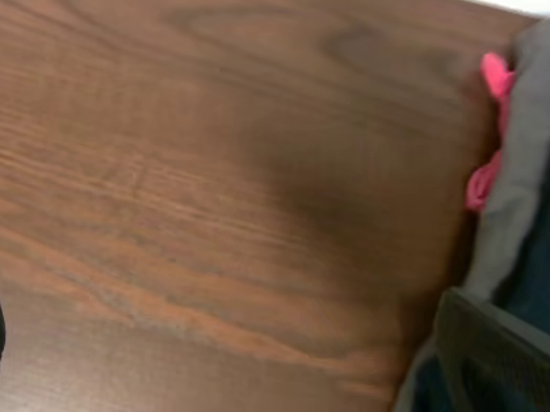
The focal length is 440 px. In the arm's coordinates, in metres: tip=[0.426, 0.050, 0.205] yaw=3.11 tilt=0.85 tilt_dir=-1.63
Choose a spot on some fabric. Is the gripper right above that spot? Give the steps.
Fabric: pixel (549, 41)
Going straight down, the gripper lands at: (203, 350)
Gap right in the image ≈ 0.271 m
Gap up in the image ≈ 0.230 m
Image right, in the arm's axes = (cos(yaw), sin(yaw)) = (cos(3.11), sin(3.11)) = (-1.000, 0.032)
Image up, in the arm's axes = (-sin(yaw), cos(yaw)) = (-0.032, -1.000)
Move = gap right * image right + gap up * image up = 0.271 * (-1.000, 0.032) + 0.230 * (-0.032, -1.000) = (-0.278, -0.221) m
Goal = tip + move = (0.426, 0.050) + (-0.278, -0.221) = (0.148, -0.171) m
Distance to move = sqrt((-0.278)^2 + (-0.221)^2) = 0.355 m
Lined up (within 0.02 m)? 0.355 >= 0.02, so no
